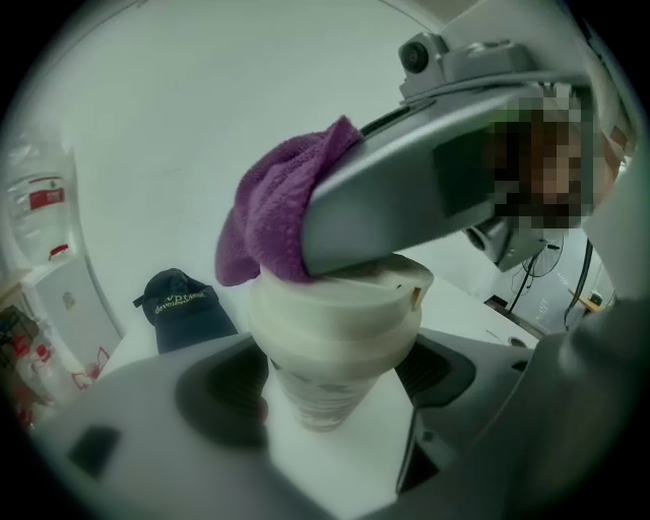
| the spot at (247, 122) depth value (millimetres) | 318 |
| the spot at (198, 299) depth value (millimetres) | 204 |
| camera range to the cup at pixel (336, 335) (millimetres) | 56 |
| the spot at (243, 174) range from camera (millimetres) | 373 |
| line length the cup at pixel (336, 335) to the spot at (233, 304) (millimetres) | 323 |
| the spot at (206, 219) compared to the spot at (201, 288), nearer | spot at (201, 288) |
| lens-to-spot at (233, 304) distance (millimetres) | 294 |
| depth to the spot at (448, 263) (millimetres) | 636 |
